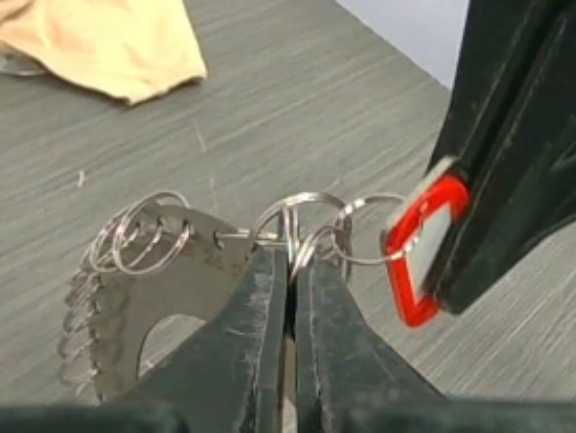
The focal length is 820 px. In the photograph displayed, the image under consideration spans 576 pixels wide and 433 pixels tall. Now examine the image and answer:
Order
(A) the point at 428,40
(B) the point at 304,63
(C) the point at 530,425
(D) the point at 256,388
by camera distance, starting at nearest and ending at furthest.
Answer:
(C) the point at 530,425 < (D) the point at 256,388 < (B) the point at 304,63 < (A) the point at 428,40

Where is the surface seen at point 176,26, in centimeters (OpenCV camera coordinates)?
(-8.2, -14.1, 60.4)

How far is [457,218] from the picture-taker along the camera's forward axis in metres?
0.168

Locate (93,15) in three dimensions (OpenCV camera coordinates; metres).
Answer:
(-0.139, -0.144, 0.581)

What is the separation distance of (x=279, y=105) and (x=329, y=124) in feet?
0.130

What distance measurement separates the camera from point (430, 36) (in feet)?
2.436

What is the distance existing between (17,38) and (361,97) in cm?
25.8

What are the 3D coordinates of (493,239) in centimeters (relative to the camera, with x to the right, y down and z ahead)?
(4.1, 0.5, 16.5)

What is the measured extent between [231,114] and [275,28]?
0.129 m

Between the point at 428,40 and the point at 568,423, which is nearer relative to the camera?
the point at 568,423

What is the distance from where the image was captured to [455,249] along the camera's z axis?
0.171 m

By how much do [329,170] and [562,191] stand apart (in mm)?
398

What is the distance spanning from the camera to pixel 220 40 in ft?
2.085

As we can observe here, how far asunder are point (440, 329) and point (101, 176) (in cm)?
22.6

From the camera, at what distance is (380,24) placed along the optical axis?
0.770 m

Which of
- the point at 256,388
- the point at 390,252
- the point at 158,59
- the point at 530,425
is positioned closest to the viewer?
the point at 530,425

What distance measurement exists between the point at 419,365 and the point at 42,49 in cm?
32.1

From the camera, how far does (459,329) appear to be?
50.6 cm

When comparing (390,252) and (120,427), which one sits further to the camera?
(390,252)

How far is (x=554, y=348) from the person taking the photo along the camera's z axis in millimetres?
520

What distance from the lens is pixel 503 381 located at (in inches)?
19.20

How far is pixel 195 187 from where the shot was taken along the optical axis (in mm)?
518

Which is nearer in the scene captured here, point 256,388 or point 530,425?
point 530,425
